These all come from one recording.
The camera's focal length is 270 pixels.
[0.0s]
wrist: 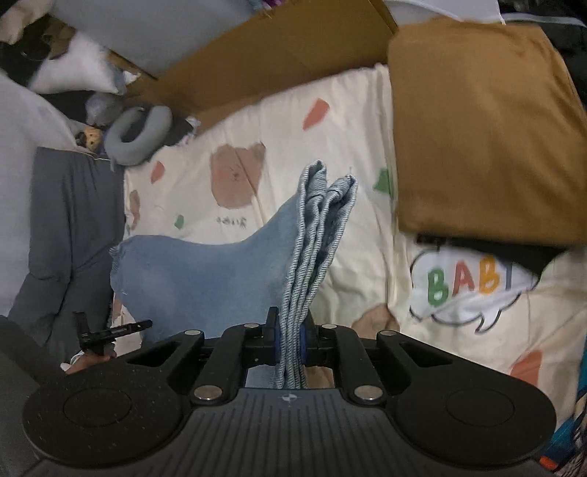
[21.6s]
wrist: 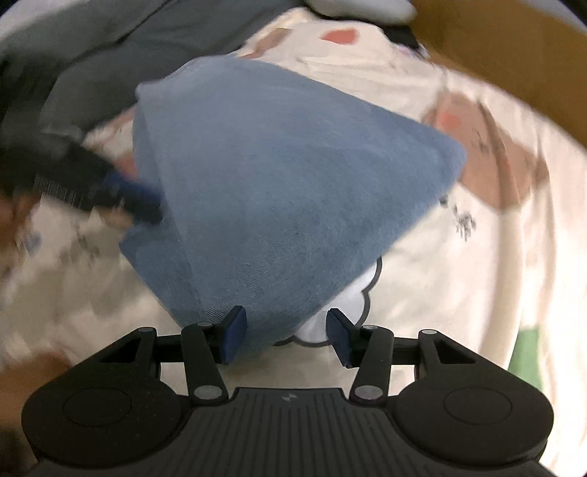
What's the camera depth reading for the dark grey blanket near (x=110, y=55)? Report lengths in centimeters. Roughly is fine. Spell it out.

Forty-three centimetres

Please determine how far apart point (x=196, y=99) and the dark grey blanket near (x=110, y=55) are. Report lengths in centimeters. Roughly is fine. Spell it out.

Forty-one centimetres

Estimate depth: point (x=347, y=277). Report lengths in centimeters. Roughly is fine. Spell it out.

Twenty-one centimetres

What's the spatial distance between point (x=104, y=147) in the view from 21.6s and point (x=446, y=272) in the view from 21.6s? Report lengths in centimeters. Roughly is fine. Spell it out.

Sixty-three centimetres

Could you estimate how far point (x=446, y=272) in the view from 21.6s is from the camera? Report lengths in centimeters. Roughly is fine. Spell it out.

Twenty centimetres

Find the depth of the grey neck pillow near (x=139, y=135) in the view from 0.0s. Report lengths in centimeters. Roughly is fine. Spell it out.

Seventy-nine centimetres

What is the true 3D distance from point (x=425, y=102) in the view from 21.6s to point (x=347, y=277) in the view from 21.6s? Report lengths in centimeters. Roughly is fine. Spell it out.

Thirty-three centimetres

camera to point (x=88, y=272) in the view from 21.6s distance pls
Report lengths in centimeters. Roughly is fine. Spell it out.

Twenty-six centimetres

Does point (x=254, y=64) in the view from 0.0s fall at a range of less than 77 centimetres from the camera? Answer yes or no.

Yes

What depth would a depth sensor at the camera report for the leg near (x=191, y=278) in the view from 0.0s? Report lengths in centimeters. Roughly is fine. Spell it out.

Fifty-nine centimetres

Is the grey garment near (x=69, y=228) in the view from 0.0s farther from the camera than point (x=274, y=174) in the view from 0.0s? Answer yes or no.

Yes

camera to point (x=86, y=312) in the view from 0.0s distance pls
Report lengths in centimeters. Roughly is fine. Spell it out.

Eighty-one centimetres

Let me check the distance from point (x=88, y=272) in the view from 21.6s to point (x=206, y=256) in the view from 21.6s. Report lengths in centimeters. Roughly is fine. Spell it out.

Eighteen centimetres

